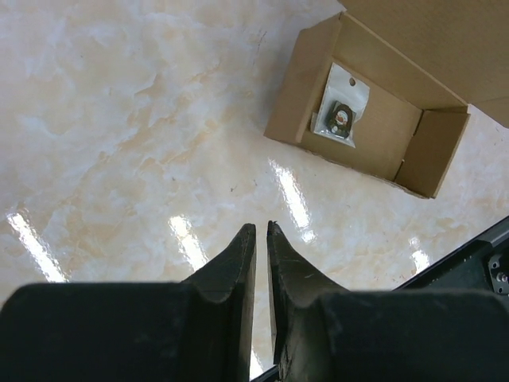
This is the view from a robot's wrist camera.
Does the straight-line distance between the gripper's fingertips and the small plastic packet exceed 47 centimetres?
(A) Yes (B) No
(B) No
Lateral avoidance of the box at (409,130): which direction should the gripper move?
(A) left (B) right
(A) left
If the camera-carrying gripper advances 9 centimetres, do the fingertips stop short of the point even with the box at (409,130)?
(A) No (B) Yes
(B) Yes
